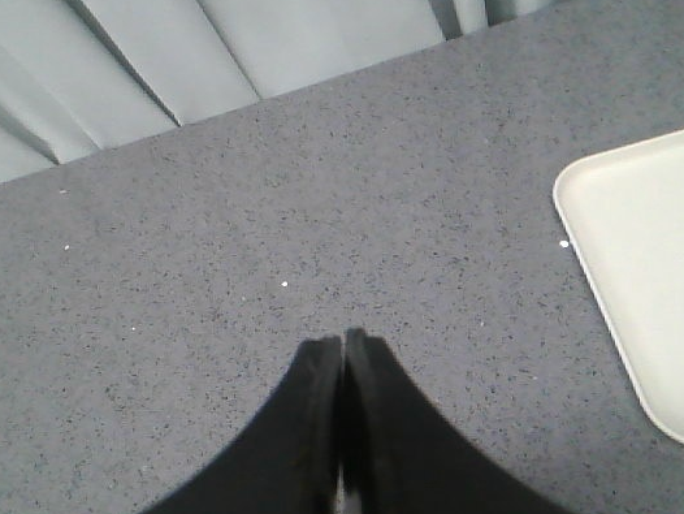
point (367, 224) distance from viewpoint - 51.4 centimetres.
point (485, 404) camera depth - 41.0 centimetres.
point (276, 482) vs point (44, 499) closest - Point (276, 482).
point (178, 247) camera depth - 55.8 centimetres.
